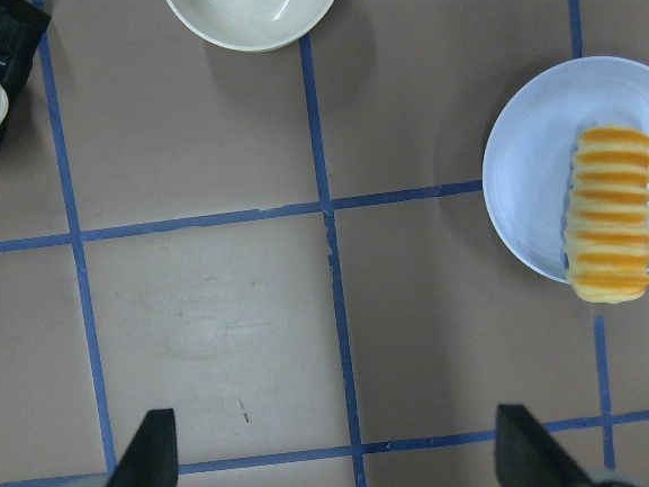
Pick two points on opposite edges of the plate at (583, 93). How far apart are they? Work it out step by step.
True size ≈ 18.4 cm
Edges: (507, 245), (609, 56)
Apparent size = √((609 − 507)² + (245 − 56)²) = 215 px
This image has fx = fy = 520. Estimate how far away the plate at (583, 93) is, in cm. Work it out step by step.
Depth = focal length × true size / apparent size = 520 × 18.4 / 215 = 44.5 cm
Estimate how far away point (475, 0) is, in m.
0.470
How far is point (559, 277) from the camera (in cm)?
46.3
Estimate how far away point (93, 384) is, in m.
0.507
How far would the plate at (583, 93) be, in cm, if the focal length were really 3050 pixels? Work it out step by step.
Depth = focal length × true size / apparent size = 3050 × 18.4 / 215 = 261.0 cm
